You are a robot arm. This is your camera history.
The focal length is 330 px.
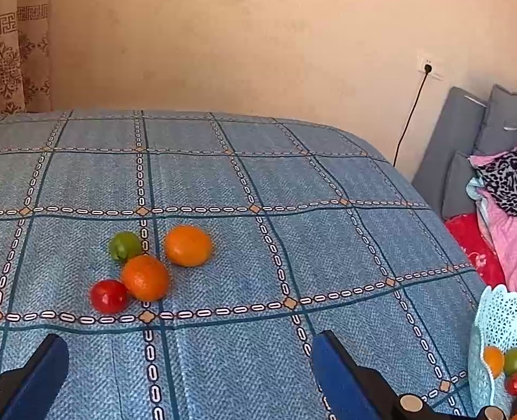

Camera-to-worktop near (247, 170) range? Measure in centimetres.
Roughly 44.0 cm
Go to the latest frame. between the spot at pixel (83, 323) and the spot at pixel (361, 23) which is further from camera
The spot at pixel (361, 23)
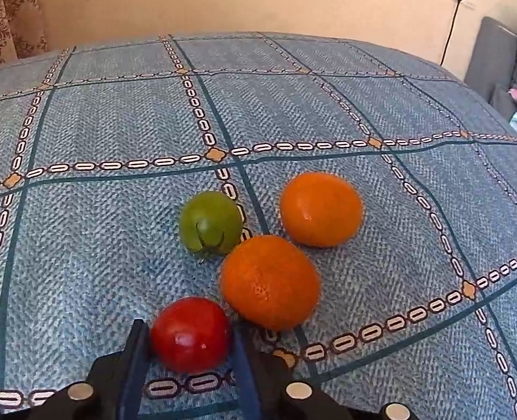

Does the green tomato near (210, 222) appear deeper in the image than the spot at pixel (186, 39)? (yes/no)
No
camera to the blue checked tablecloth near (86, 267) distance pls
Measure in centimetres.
Roughly 13.0 cm
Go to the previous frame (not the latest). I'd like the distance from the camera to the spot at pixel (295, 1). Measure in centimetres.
Roughly 100.9 cm
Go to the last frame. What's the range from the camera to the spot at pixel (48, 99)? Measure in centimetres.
Roughly 22.2 cm
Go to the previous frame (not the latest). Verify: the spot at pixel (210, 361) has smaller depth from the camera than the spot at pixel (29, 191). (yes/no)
Yes
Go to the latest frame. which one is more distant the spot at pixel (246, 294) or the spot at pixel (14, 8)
The spot at pixel (14, 8)
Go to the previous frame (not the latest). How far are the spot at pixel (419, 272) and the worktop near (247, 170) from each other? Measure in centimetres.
Roughly 25.7 cm
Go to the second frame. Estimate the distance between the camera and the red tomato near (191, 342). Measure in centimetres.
Roughly 10.2 cm
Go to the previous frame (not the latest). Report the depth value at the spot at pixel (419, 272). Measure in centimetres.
Roughly 36.2 cm
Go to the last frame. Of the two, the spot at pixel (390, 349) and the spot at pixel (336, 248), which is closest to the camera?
The spot at pixel (390, 349)
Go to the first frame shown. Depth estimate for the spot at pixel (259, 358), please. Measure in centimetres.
Roughly 23.6 cm
